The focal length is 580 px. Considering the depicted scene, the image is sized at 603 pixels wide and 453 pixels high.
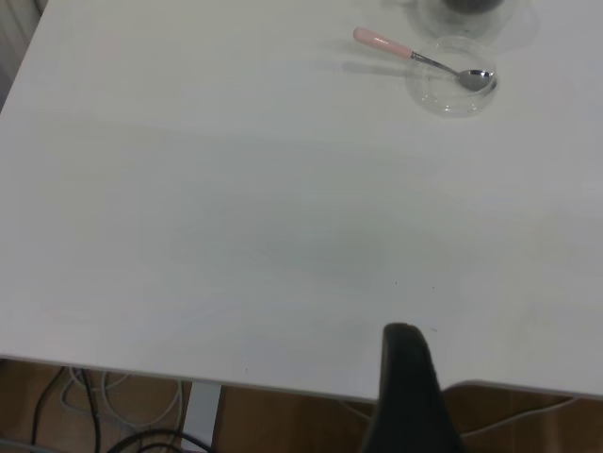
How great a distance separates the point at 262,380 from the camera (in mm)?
451

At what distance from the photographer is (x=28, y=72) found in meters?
0.564

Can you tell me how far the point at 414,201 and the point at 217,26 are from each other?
0.899 feet

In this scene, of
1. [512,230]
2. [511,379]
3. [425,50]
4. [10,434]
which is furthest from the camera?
[10,434]

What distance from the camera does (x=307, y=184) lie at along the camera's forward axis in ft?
1.718

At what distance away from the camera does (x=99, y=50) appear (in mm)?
578

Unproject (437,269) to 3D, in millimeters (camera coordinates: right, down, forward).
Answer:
(111, 31, 494)

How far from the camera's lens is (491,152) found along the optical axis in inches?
21.44

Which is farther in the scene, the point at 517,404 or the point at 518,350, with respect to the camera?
the point at 517,404

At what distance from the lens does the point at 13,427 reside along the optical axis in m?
1.246

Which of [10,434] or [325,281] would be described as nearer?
[325,281]

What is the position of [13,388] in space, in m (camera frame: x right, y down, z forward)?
(-0.645, 0.341, 1.279)

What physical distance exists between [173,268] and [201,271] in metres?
0.023

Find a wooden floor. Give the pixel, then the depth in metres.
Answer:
(283, 419), 1.248 metres

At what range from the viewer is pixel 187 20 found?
0.599 m

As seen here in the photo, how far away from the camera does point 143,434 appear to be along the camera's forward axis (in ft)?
4.057

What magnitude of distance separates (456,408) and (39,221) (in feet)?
3.381

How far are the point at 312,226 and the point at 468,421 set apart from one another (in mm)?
928
